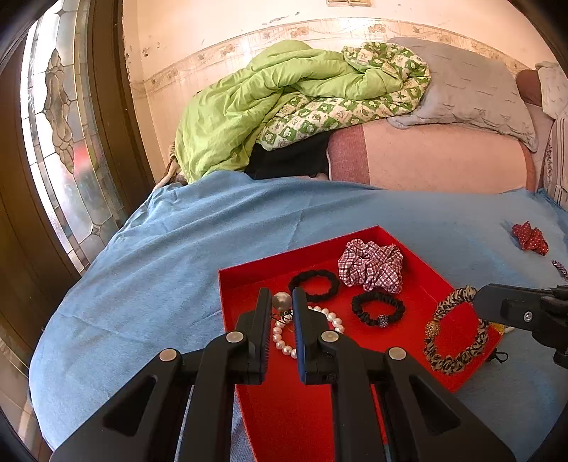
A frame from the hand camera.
which is deeper the red tray at <249, 277> or the green quilt at <284, 96>
1) the green quilt 2) the red tray

1

which is deeper pixel <152, 89> or the checked scrunchie at <371, 265>
1) pixel <152, 89> 2) the checked scrunchie at <371, 265>

1

which is deeper pixel <337, 304> or pixel <397, 350>
1) pixel <397, 350> 2) pixel <337, 304>

2

